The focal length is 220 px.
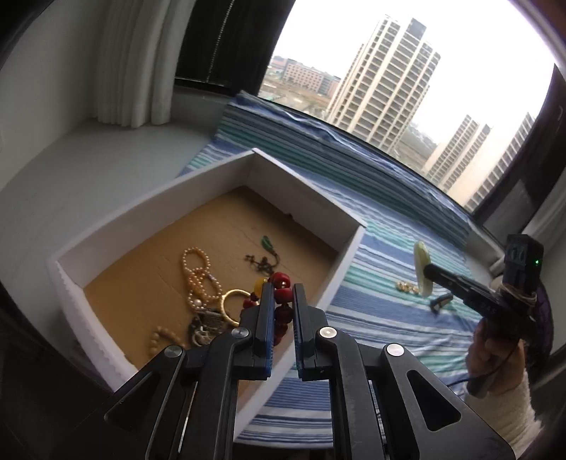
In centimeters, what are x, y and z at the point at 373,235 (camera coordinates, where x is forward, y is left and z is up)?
(59.4, -27.1, -0.4)

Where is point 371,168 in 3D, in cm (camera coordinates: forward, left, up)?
(69.7, -32.1, 23.4)

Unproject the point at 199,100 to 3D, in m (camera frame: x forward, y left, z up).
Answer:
(0.619, 0.282, 0.468)

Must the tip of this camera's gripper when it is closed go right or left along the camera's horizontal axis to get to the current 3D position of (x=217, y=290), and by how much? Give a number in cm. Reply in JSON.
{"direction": "left", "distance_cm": 10.3}

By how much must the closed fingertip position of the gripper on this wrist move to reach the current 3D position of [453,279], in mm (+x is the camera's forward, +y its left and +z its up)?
(59, -200, -17)

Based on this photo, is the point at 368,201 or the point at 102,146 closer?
the point at 102,146

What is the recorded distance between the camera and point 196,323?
0.923 feet

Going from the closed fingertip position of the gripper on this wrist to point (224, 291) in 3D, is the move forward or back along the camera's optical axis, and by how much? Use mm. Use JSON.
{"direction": "forward", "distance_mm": 212}

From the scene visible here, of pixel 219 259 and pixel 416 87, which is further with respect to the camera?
pixel 416 87

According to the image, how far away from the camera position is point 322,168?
0.709 meters

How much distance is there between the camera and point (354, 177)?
2.357 ft

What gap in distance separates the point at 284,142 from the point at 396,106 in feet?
1.616

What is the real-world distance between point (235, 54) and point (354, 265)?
82.4cm

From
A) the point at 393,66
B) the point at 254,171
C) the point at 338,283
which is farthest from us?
the point at 393,66

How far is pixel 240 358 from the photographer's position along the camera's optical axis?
0.066 m

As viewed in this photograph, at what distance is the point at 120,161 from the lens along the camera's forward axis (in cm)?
45.8

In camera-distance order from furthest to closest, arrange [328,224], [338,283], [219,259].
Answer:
[328,224]
[219,259]
[338,283]

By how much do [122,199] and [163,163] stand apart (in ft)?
0.541

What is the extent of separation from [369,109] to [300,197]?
55.8cm

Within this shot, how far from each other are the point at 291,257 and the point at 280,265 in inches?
1.36

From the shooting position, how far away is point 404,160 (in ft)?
2.662

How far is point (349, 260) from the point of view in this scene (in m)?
0.347

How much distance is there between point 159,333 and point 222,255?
0.179 metres

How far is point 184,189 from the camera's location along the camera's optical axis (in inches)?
14.05

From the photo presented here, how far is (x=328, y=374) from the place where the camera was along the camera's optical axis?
0.202 ft

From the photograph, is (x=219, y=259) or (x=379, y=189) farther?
(x=379, y=189)

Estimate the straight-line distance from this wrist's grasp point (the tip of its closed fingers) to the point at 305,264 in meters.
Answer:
0.313
